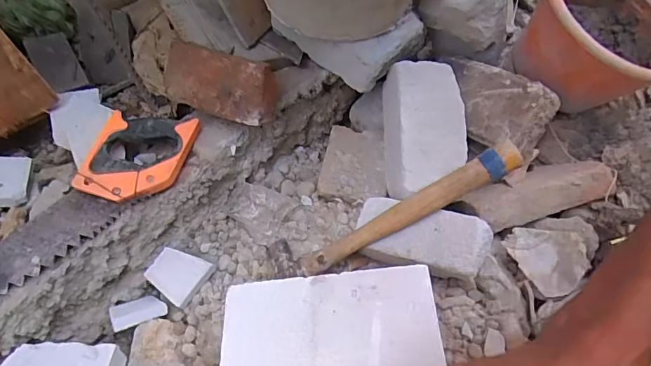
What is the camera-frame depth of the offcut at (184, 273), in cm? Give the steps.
Edges: (208, 261), (173, 304)
Physical size across the line of sight ≈ 7.6 cm
Size in pixels = √((208 - 173)² + (304 - 261)²) = 55 px
Focal length ≈ 460 px
Depth = focal length × physical size / size in pixels = 460 × 7.6 / 55 = 63.6 cm
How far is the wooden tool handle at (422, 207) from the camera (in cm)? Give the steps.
Edges: (306, 274), (517, 150)
Physical size across the line of sight ≈ 30.6 cm
Size in pixels = √((517 - 306)² + (274 - 150)²) = 245 px
Depth = focal length × physical size / size in pixels = 460 × 30.6 / 245 = 57.5 cm
